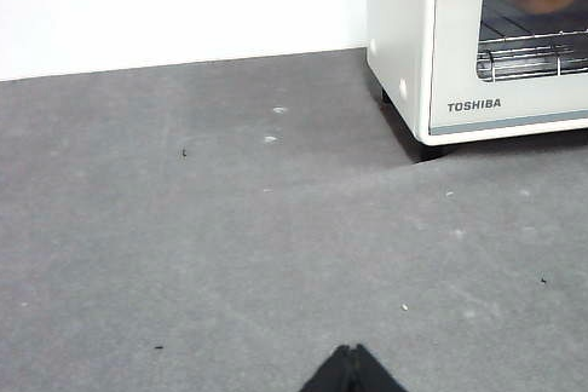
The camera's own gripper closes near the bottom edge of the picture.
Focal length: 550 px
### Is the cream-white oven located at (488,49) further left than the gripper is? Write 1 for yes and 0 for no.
0

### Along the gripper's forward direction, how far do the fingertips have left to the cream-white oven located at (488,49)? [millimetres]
306 mm.

